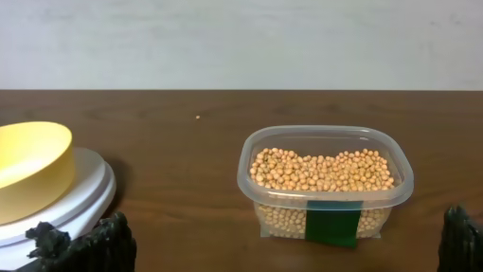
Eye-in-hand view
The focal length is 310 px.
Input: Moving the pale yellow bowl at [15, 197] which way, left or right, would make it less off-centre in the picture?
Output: right
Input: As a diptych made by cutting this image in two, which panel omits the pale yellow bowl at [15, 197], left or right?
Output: right
